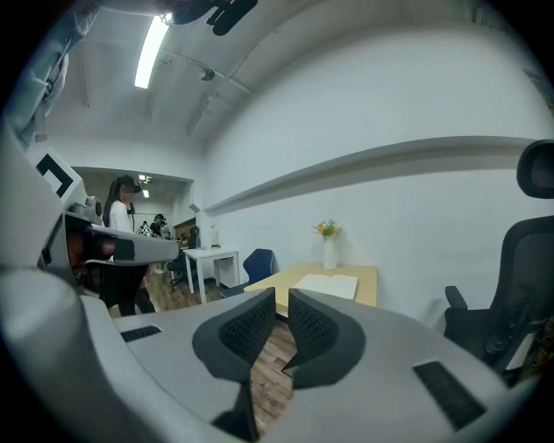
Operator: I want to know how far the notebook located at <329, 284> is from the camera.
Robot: Around 0.59m
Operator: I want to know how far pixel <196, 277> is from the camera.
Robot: Around 2.48m
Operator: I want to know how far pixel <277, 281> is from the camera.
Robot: Around 0.75m
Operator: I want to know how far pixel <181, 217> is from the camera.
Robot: Around 3.82m
